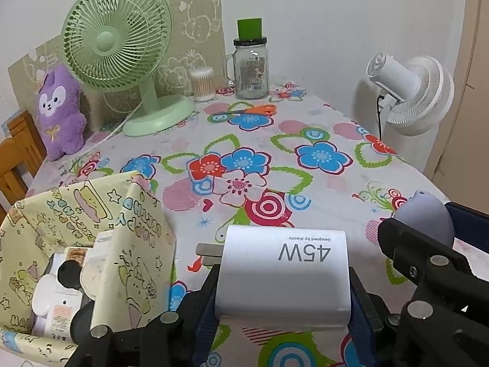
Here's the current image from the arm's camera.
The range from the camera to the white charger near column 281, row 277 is 99 mm.
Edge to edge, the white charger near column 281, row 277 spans 54 mm.
